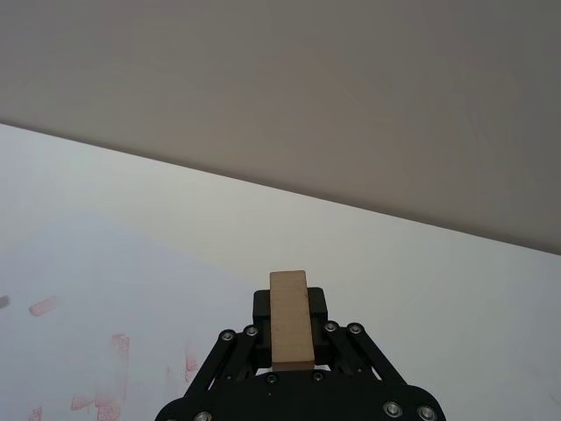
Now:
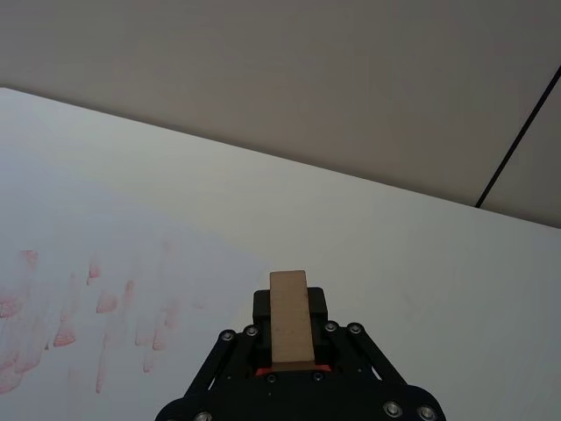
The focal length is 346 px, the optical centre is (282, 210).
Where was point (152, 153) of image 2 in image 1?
[220, 211]
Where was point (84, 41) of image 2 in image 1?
[149, 96]
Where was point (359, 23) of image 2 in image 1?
[456, 69]
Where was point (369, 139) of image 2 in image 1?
[460, 192]
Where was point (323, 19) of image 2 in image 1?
[413, 67]
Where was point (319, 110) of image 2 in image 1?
[402, 161]
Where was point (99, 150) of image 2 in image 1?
[166, 209]
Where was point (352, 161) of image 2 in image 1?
[439, 215]
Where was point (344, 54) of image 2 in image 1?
[436, 103]
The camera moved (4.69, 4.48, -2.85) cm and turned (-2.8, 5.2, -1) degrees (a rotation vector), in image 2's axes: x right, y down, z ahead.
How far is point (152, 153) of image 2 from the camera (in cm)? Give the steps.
In image 1: (220, 211)
Lens distortion: small
Corrected for the turn = (220, 211) rotated by (2.8, -5.2, 1) degrees = (187, 193)
Disparity in y = 193 - 153 = 40 px
Pixels from centre = 193 - 210 = -17 px
Depth = (focal length * move down - pixels from centre * move ahead) / disparity = (346 * 4.48 - (-17) * (-2.85)) / 40 = (1550.08 - 48.45) / 40 = 1501.63 / 40 = 37.5 cm
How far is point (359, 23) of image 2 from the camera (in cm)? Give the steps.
In image 1: (456, 69)
Lens distortion: small
Corrected for the turn = (456, 69) rotated by (2.8, -5.2, 1) degrees = (424, 58)
Disparity in x = 424 - 359 = 65 px
Pixels from centre = 424 - 282 = 142 px
Depth = (focal length * move right - pixels from centre * move ahead) / disparity = (346 * 4.69 - 142 * (-2.85)) / 65 = (1622.74 - (-404.7)) / 65 = 2027.44 / 65 = 31.2 cm
